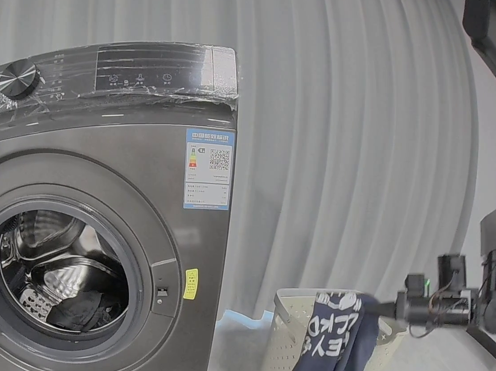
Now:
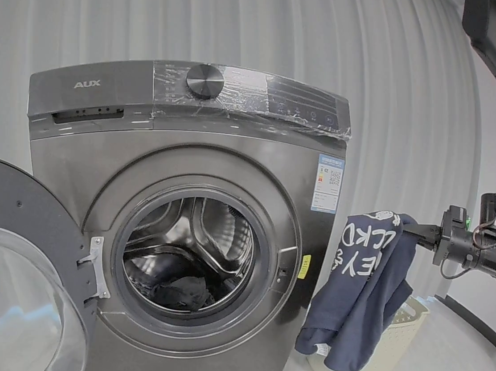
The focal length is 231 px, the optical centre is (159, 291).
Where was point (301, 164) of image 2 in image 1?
[160, 149]
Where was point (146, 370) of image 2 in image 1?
out of view
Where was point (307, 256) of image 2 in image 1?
[192, 271]
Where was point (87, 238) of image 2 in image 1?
out of view
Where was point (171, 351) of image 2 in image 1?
out of view
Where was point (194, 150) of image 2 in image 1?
[21, 158]
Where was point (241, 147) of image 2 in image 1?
[70, 143]
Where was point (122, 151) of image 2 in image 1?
out of view
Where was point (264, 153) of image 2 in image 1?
[100, 144]
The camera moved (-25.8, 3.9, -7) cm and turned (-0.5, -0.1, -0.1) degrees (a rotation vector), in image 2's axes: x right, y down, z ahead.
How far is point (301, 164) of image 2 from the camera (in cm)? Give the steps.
Same point in image 1: (160, 149)
Lens distortion: too large to triangulate
Depth: about 34.7 cm
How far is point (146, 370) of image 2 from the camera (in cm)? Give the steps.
Same point in image 1: out of view, so can't triangulate
Depth: about 58.2 cm
